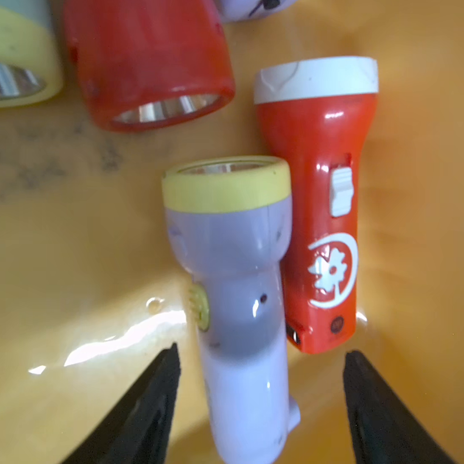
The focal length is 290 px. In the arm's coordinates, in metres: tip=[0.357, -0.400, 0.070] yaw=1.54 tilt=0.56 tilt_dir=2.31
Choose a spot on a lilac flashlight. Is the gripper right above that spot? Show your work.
Lilac flashlight: at (235, 293)
Where the gripper would land: (253, 349)
Gap right in the picture ≈ -0.008 m
Gap up in the picture ≈ 0.023 m
Picture right, in the arm's axes = (cos(yaw), sin(yaw)) = (cos(1.54), sin(1.54)) = (0.031, 1.000)
Picture up, in the arm's axes = (-sin(yaw), cos(yaw)) = (-1.000, 0.031)
Move = gap right × picture right + gap up × picture up = -0.008 × (0.031, 1.000) + 0.023 × (-1.000, 0.031) = (-0.023, -0.007) m
New position = tip + move = (0.357, -0.400) + (-0.023, -0.007) = (0.334, -0.407) m
Distance to move = √((-0.023)² + (-0.007)²) = 0.024 m
Lined up (within 0.02 m)? 0.024 ≥ 0.02, so no
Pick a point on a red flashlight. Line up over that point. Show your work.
Red flashlight: at (323, 232)
Where the gripper would land: (253, 349)
Gap right in the picture ≈ 0.031 m
Gap up in the picture ≈ 0.039 m
Picture right, in the arm's axes = (cos(yaw), sin(yaw)) = (cos(1.54), sin(1.54)) = (0.031, 1.000)
Picture up, in the arm's axes = (-sin(yaw), cos(yaw)) = (-1.000, 0.031)
Move = gap right × picture right + gap up × picture up = 0.031 × (0.031, 1.000) + 0.039 × (-1.000, 0.031) = (-0.038, 0.032) m
New position = tip + move = (0.357, -0.400) + (-0.038, 0.032) = (0.319, -0.368) m
Distance to move = √((-0.038)² + 0.032²) = 0.050 m
Lined up before the move (within 0.02 m)? 0.050 ≥ 0.02, so no
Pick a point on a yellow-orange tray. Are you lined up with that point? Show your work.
Yellow-orange tray: at (443, 179)
Where the gripper would land: (253, 349)
Gap right in the picture ≈ 0.069 m
Gap up in the picture ≈ 0.059 m
Picture right, in the arm's axes = (cos(yaw), sin(yaw)) = (cos(1.54), sin(1.54)) = (0.031, 1.000)
Picture up, in the arm's axes = (-sin(yaw), cos(yaw)) = (-1.000, 0.031)
Move = gap right × picture right + gap up × picture up = 0.069 × (0.031, 1.000) + 0.059 × (-1.000, 0.031) = (-0.057, 0.071) m
New position = tip + move = (0.357, -0.400) + (-0.057, 0.071) = (0.300, -0.329) m
Distance to move = √((-0.057)² + 0.071²) = 0.091 m
Lined up (within 0.02 m)? 0.091 ≥ 0.02, so no
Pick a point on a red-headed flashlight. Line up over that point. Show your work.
Red-headed flashlight: at (143, 46)
Where the gripper would land: (253, 349)
Gap right in the picture ≈ -0.034 m
Gap up in the picture ≈ 0.091 m
Picture right, in the arm's axes = (cos(yaw), sin(yaw)) = (cos(1.54), sin(1.54)) = (0.031, 1.000)
Picture up, in the arm's axes = (-sin(yaw), cos(yaw)) = (-1.000, 0.031)
Move = gap right × picture right + gap up × picture up = -0.034 × (0.031, 1.000) + 0.091 × (-1.000, 0.031) = (-0.092, -0.031) m
New position = tip + move = (0.357, -0.400) + (-0.092, -0.031) = (0.265, -0.431) m
Distance to move = √((-0.092)² + (-0.031)²) = 0.097 m
Lined up before the move (within 0.02 m)? 0.097 ≥ 0.02, so no
